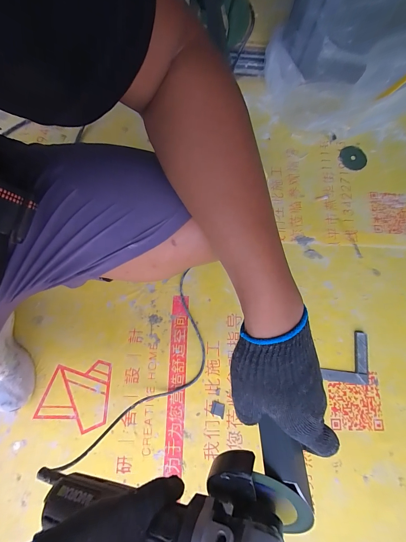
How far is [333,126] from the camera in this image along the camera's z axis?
0.705 metres

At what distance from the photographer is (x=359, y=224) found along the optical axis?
746 mm

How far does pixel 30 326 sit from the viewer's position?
0.639 m

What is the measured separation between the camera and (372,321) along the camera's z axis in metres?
0.674

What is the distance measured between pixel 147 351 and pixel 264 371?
50.3 centimetres

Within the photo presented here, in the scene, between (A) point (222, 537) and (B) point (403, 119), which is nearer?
(A) point (222, 537)

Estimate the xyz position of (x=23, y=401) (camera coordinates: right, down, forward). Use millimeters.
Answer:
(-421, 305, 579)

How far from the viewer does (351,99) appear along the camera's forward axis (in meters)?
0.731

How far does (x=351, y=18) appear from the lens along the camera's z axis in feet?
2.096

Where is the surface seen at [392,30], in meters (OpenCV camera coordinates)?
(0.487, -0.615, 0.632)

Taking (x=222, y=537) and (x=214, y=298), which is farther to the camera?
(x=214, y=298)

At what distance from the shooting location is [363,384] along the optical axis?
0.642 m

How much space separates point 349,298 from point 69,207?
715 mm

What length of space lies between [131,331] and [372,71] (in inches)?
37.19

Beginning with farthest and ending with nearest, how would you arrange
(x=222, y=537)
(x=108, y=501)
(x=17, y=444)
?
(x=17, y=444) → (x=108, y=501) → (x=222, y=537)

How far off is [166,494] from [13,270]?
0.313 meters

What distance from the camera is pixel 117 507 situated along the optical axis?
234 millimetres

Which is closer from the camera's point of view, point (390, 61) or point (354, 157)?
point (390, 61)

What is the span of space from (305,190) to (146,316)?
0.612 metres

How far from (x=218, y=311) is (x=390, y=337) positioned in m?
0.468

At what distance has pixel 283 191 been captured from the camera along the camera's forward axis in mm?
774

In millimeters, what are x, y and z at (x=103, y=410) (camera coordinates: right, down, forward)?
(-247, 345, 612)

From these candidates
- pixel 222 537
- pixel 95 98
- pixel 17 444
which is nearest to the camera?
pixel 95 98
